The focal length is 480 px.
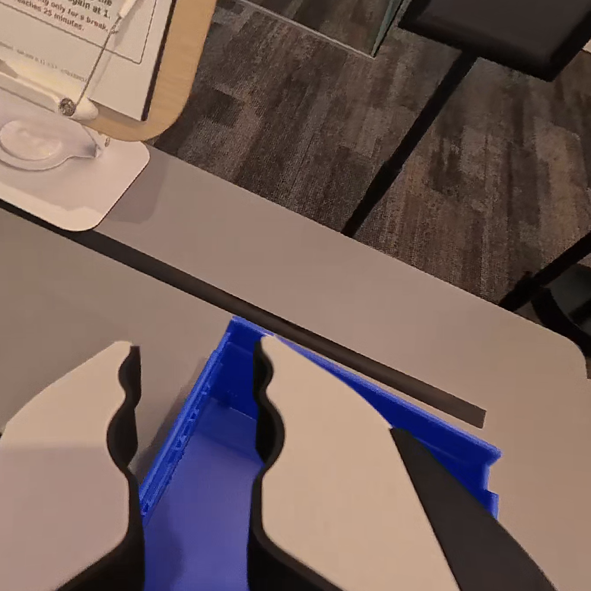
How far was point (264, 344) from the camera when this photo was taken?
124 mm

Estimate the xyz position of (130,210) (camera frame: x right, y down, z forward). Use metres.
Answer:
(-0.180, -0.086, 0.503)

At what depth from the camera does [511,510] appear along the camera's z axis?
45.6 cm

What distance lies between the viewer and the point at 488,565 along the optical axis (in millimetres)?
70

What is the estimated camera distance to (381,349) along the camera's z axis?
20.39 inches

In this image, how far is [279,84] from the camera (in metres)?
2.26

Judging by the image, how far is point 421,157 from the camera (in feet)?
7.48

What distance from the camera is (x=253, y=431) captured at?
15.63 inches

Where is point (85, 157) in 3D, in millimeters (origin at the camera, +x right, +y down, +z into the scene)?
(-233, -146, 517)

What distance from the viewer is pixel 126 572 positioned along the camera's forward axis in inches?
2.47

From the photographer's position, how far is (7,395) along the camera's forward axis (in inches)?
13.10
